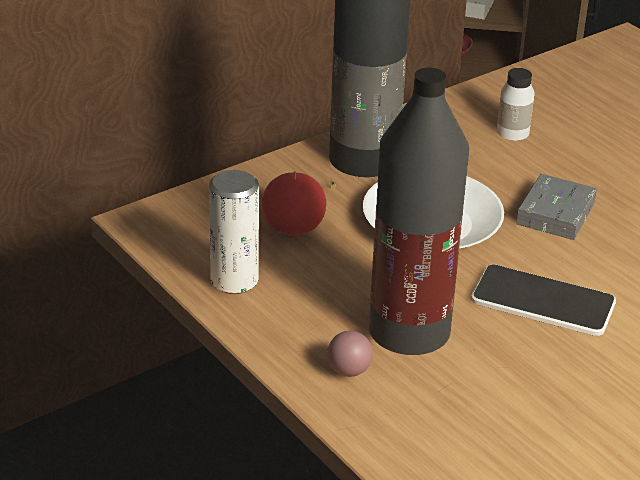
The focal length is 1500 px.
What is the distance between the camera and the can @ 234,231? Approx. 5.2 ft.
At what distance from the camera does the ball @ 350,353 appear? Approx. 5.0 ft.
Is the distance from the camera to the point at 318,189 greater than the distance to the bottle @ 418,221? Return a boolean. True
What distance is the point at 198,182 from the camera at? Approx. 6.0 ft.
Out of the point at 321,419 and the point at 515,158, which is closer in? The point at 321,419.
